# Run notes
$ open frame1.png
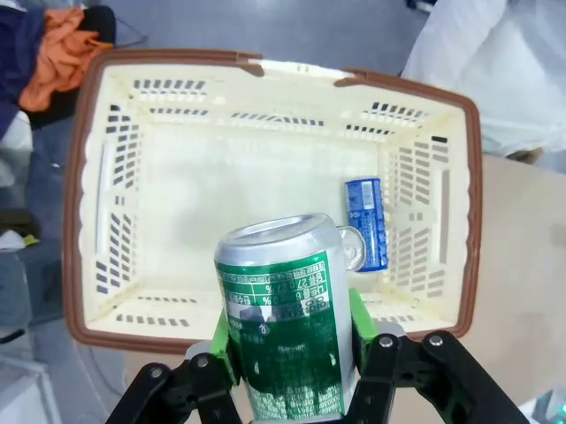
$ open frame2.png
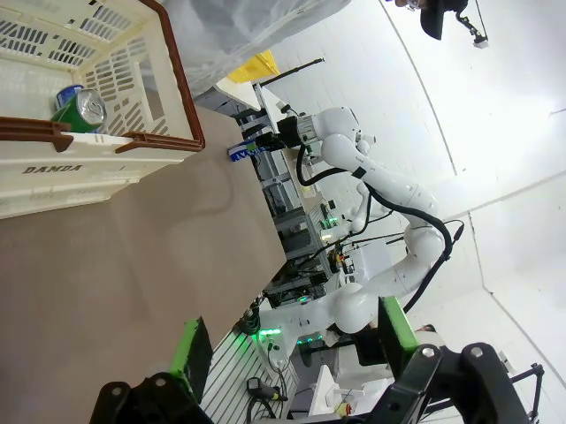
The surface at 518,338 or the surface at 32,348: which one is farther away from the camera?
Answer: The surface at 518,338
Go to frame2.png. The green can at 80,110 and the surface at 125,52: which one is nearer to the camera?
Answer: The green can at 80,110
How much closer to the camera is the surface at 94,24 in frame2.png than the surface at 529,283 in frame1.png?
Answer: 186 mm
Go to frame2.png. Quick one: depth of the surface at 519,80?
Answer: 3052 mm
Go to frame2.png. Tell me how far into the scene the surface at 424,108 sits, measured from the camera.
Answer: 3518 mm
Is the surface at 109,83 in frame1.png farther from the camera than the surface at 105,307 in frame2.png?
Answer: No
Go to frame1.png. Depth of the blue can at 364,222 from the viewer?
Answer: 426 mm
